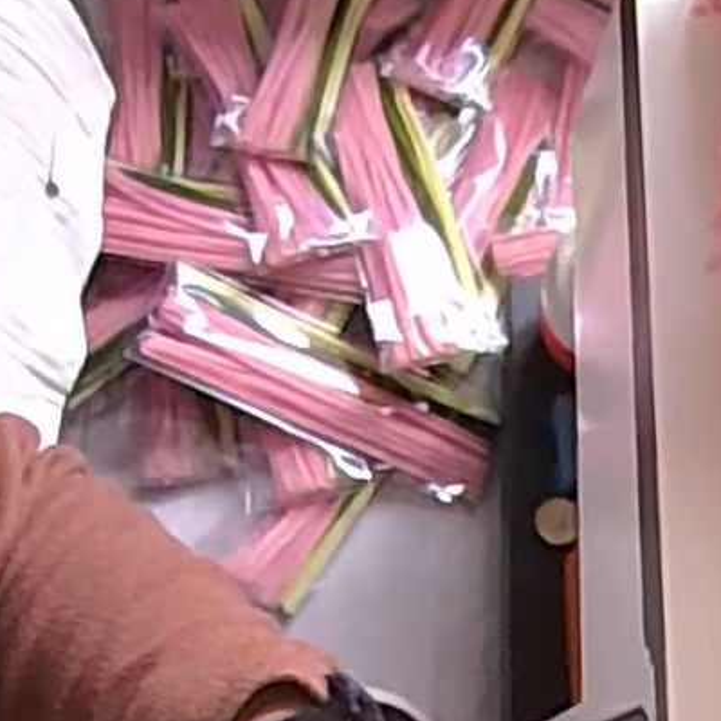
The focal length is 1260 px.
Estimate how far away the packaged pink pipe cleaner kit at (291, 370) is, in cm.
102.5
